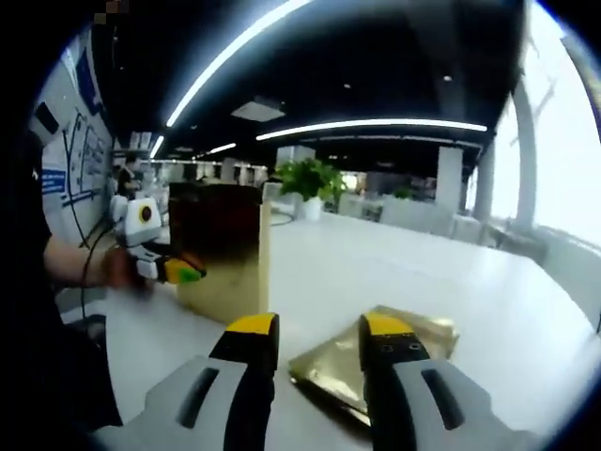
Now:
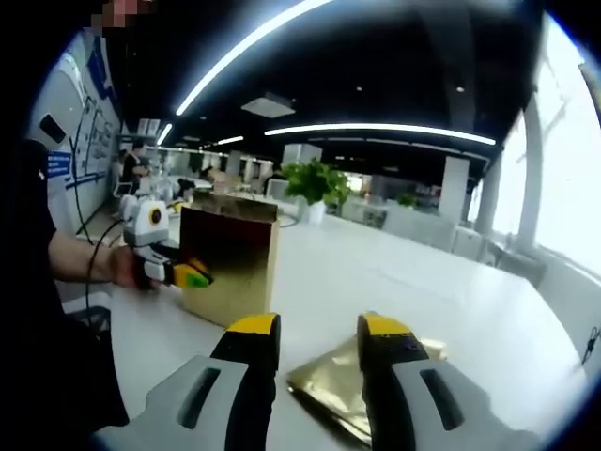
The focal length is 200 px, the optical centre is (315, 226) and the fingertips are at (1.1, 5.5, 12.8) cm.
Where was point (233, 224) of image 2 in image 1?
[219, 210]
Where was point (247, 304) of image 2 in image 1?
[242, 295]
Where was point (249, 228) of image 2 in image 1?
[236, 213]
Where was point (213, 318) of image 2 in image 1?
[209, 313]
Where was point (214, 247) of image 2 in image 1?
[205, 239]
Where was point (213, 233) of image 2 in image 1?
[202, 224]
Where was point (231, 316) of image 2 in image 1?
[227, 309]
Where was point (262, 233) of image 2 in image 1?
[251, 217]
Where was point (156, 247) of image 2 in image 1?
[148, 245]
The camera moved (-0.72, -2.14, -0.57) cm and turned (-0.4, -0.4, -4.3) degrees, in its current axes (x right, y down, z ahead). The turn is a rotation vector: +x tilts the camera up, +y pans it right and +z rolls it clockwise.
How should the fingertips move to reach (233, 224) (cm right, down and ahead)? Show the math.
Same point in image 1: (219, 210)
Lens distortion: too large to triangulate
Estimated depth ≈ 19.2 cm
Right of the camera ≈ -8.4 cm
Down from the camera ≈ -0.2 cm
From the fingertips = (right, down, depth) − fingertips = (-8.4, -0.2, 19.2) − (1.1, 5.5, 12.8) = (-9.5, -5.7, 6.4) cm
Between the fingers? no
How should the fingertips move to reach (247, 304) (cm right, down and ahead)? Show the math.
Same point in image 1: (242, 295)
Lens distortion: too large to triangulate
Estimated depth ≈ 21.0 cm
Right of the camera ≈ -7.9 cm
Down from the camera ≈ 9.2 cm
From the fingertips = (right, down, depth) − fingertips = (-7.9, 9.2, 21.0) − (1.1, 5.5, 12.8) = (-9.0, 3.7, 8.2) cm
Between the fingers? no
